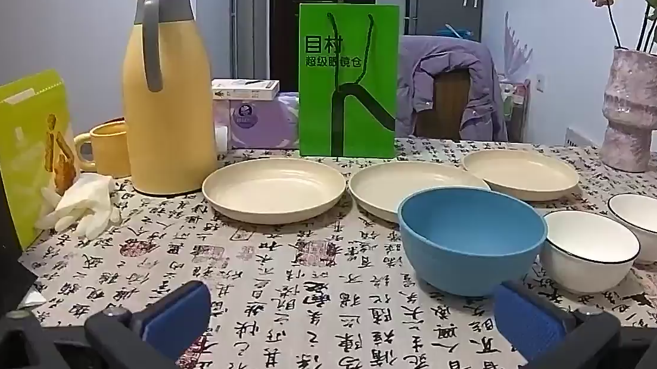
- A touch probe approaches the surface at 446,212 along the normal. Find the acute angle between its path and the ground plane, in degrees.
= 32
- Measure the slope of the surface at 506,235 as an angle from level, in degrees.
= 57
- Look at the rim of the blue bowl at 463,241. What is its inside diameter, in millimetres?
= 145
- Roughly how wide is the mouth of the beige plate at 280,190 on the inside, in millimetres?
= 188
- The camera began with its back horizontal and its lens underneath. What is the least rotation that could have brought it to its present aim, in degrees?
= 68
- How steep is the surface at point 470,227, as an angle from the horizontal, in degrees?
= 54
